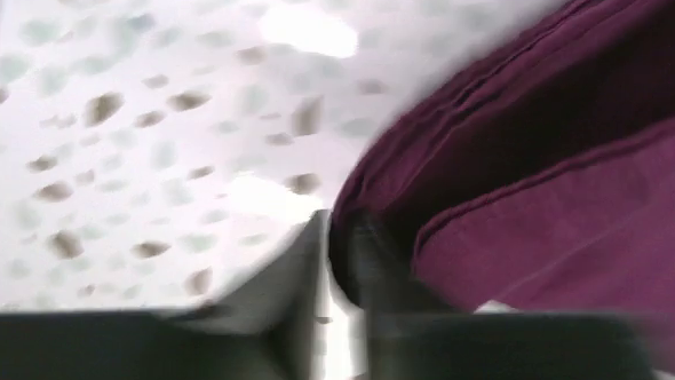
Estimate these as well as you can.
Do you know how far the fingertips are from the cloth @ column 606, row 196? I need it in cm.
approx. 16.4cm
